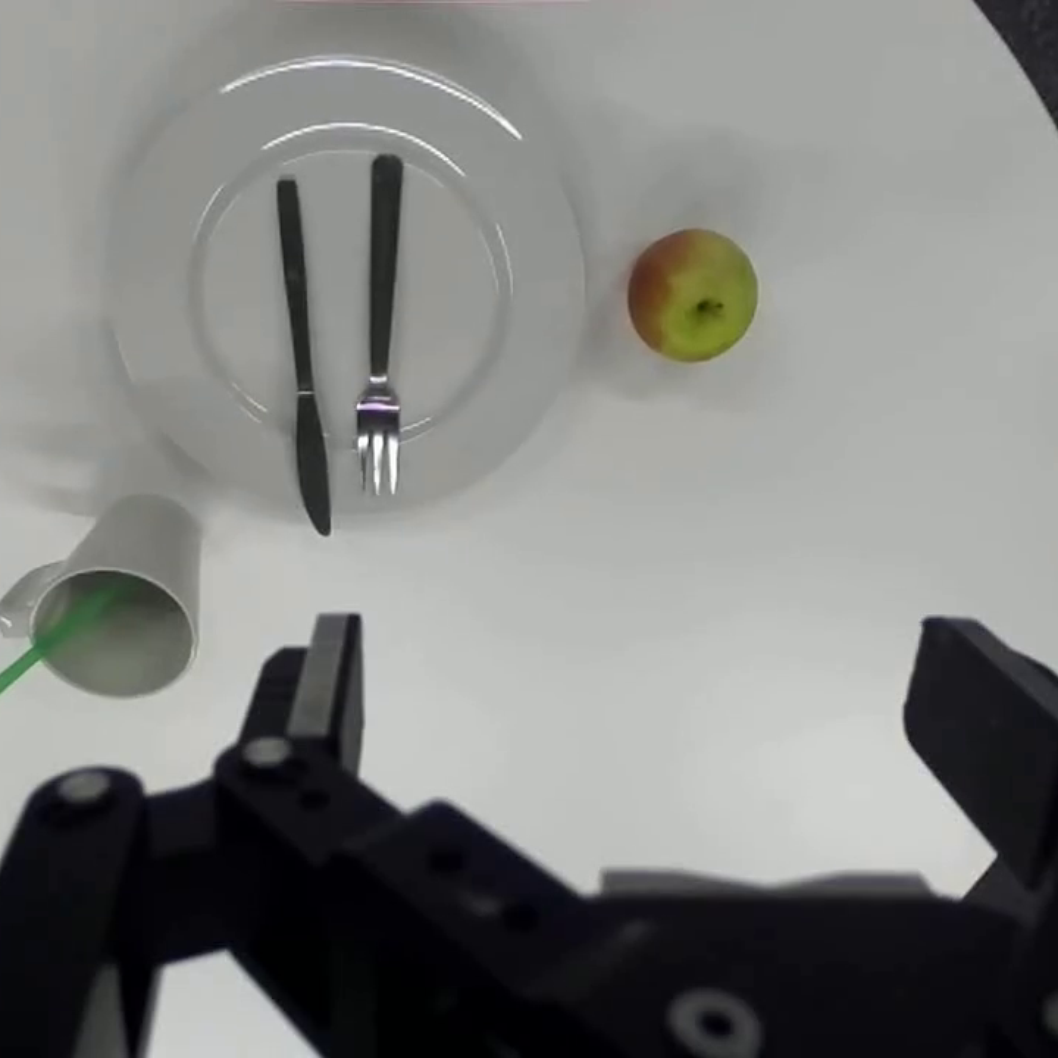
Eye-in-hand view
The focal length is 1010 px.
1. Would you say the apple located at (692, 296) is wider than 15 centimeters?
No.
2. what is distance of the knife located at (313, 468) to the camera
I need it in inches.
About 23.2 inches.
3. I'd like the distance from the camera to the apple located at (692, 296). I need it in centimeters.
About 51.6 centimeters.
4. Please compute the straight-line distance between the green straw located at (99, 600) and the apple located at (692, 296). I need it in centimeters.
About 36.7 centimeters.
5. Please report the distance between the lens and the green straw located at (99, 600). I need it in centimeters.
About 57.6 centimeters.
